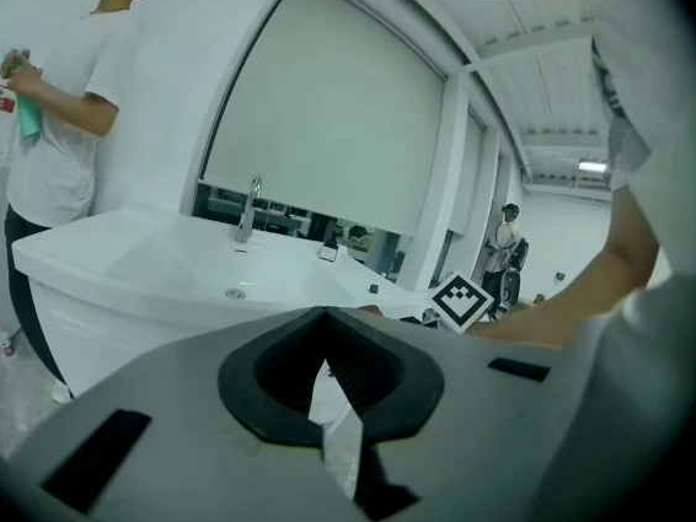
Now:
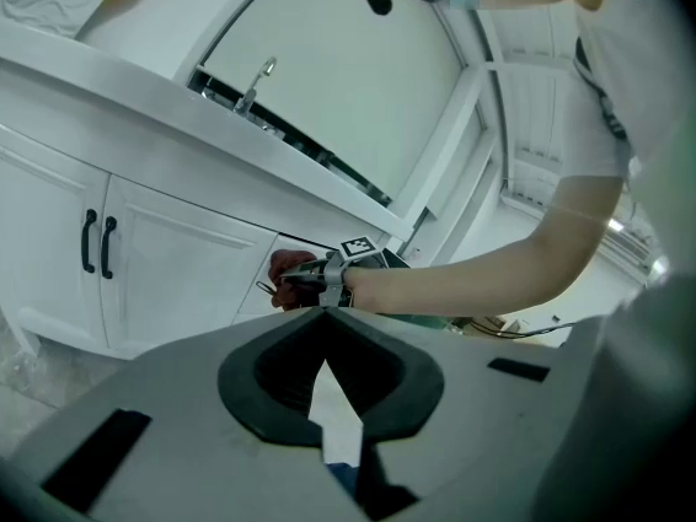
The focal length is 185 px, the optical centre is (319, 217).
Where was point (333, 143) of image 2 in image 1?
[339, 208]
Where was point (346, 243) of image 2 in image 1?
hidden
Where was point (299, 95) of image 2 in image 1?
[295, 177]
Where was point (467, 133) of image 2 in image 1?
[469, 139]
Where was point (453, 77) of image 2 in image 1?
[437, 94]
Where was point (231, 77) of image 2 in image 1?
[231, 182]
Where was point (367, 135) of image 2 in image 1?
[369, 189]
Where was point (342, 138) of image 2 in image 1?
[346, 200]
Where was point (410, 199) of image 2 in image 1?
[429, 229]
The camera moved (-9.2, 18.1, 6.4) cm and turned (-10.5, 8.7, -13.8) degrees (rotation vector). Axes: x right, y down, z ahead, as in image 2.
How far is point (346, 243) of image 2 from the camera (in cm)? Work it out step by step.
In image 1: hidden, so can't triangulate
Depth by eye ~ 33.7 cm
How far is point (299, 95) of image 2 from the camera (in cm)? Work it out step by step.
In image 1: (295, 177)
Lens distortion: too large to triangulate
Depth by eye ~ 80.2 cm
